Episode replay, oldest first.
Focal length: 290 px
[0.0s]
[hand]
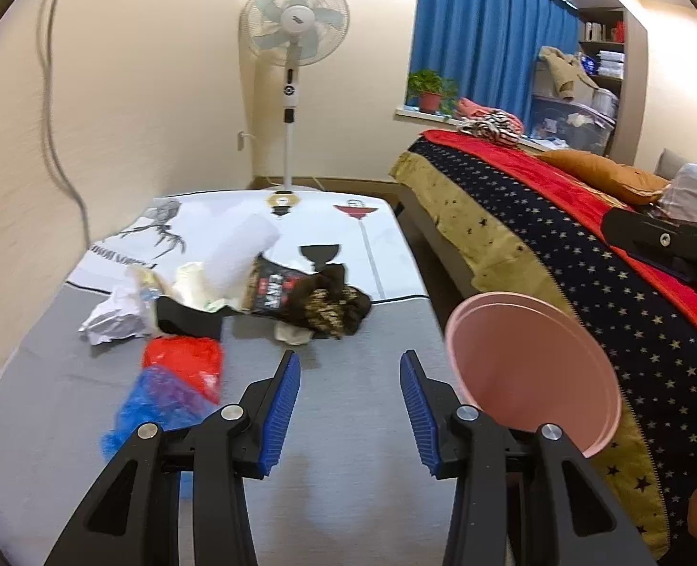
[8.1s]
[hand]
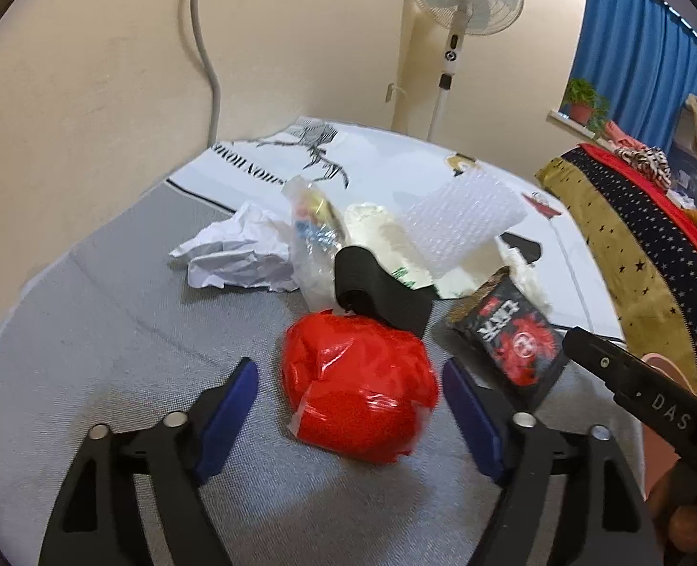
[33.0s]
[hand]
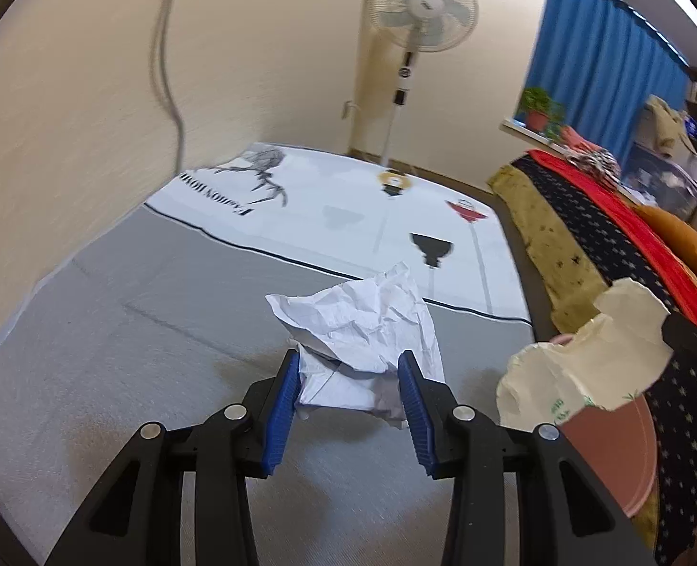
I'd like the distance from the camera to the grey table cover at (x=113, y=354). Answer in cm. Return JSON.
{"estimate_cm": 16.4}

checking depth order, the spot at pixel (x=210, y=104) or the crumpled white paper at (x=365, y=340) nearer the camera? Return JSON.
{"estimate": "crumpled white paper at (x=365, y=340)"}

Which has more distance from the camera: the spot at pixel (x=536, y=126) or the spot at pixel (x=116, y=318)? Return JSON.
{"estimate": "spot at pixel (x=536, y=126)"}

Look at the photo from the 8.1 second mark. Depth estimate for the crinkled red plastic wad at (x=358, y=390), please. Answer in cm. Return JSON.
{"estimate_cm": 11.4}

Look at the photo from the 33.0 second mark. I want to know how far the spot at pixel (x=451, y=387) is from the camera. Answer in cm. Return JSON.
{"estimate_cm": 20.7}

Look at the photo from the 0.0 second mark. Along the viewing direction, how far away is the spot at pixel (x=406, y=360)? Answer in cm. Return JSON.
{"estimate_cm": 11.1}

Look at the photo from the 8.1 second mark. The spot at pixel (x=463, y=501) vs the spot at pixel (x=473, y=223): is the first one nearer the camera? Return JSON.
{"estimate": true}

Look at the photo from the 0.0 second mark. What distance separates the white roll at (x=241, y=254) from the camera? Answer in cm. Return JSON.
{"estimate_cm": 28.5}

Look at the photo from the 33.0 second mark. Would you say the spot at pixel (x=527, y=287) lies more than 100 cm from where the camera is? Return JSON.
{"estimate": false}

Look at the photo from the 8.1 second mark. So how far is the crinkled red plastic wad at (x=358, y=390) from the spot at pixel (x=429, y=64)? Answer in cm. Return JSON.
{"estimate_cm": 146.2}

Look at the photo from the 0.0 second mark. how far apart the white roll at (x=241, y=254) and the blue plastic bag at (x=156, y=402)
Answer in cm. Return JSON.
{"estimate_cm": 17.2}

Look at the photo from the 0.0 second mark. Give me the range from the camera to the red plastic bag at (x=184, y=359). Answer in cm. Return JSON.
{"estimate_cm": 19.5}

